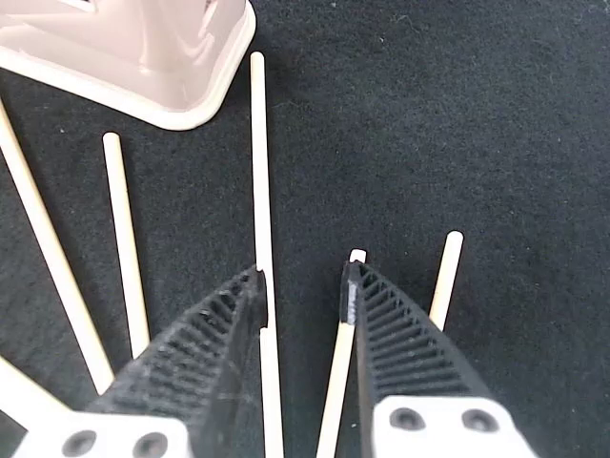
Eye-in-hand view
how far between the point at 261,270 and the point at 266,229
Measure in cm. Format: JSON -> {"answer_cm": 1.7}
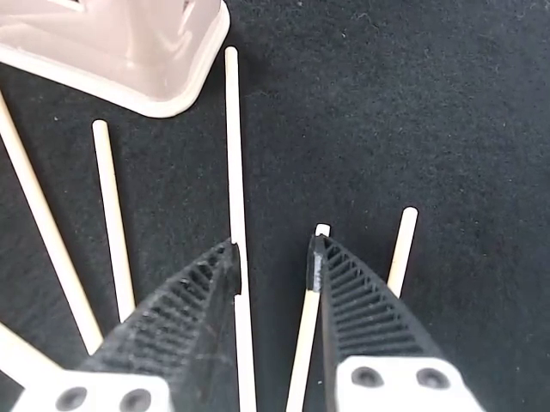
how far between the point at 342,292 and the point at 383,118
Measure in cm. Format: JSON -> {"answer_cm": 10.1}
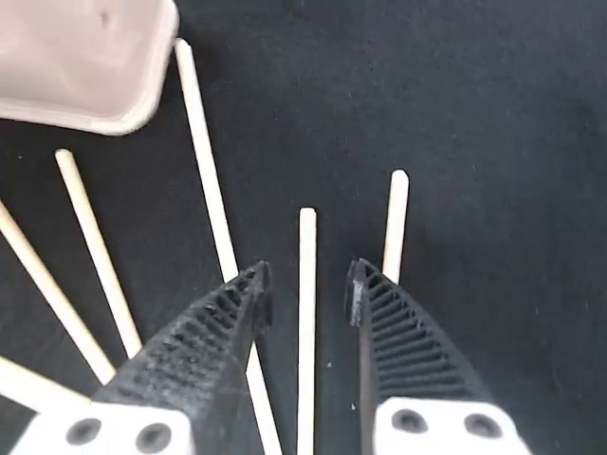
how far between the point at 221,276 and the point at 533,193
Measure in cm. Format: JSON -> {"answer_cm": 12.9}
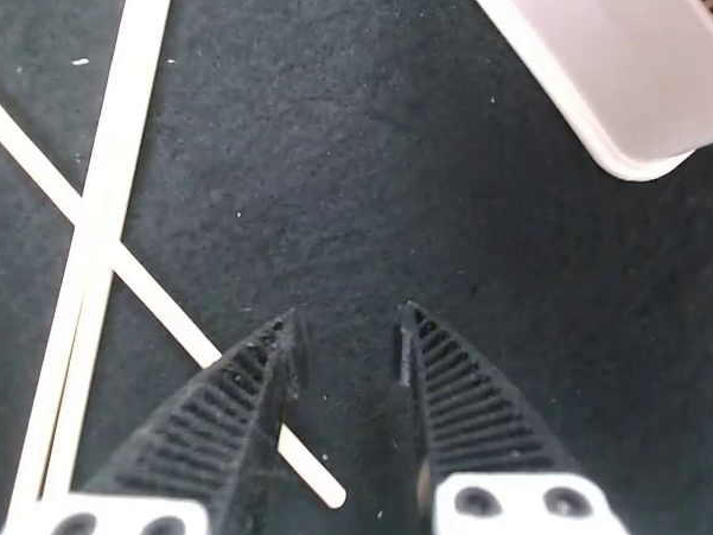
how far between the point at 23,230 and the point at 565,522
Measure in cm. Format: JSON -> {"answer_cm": 14.3}
